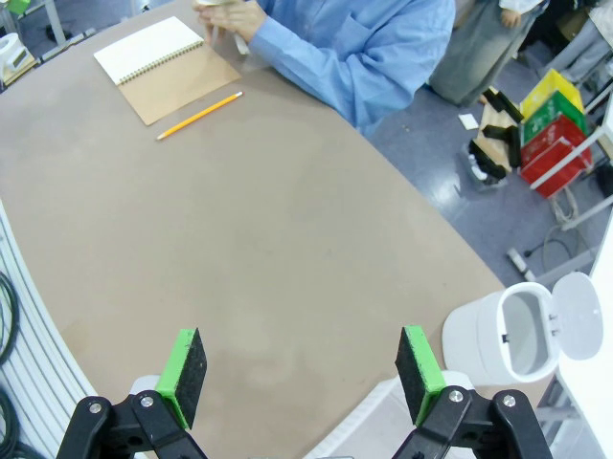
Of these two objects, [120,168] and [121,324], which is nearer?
[121,324]

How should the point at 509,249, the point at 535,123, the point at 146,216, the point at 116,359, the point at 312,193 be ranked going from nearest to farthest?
the point at 116,359 < the point at 146,216 < the point at 312,193 < the point at 509,249 < the point at 535,123

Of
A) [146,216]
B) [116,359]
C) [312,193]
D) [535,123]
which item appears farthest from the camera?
[535,123]

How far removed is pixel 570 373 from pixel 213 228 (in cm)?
72.4

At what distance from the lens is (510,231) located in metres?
1.743

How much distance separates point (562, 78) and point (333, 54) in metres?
2.300

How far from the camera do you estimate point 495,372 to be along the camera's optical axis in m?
0.373

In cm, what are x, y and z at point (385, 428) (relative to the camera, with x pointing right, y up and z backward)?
(11.3, -27.4, -43.8)

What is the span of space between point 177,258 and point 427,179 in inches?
61.13

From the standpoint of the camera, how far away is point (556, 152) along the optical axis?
5.366 ft

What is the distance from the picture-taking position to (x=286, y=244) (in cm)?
50.7

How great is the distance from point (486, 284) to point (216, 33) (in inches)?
28.79

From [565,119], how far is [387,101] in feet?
5.865

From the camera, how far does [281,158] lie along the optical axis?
0.561m

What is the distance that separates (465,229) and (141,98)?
1609mm

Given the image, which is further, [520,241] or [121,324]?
[520,241]

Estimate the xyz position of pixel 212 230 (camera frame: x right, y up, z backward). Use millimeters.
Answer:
(-137, 10, -493)

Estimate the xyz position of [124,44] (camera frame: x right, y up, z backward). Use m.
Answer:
(-0.396, 0.423, -0.603)

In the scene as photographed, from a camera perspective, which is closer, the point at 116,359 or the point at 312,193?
the point at 116,359

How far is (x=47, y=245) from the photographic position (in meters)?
0.432

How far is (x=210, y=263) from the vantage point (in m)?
0.476

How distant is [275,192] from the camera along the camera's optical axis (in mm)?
535

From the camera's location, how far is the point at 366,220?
0.547 meters
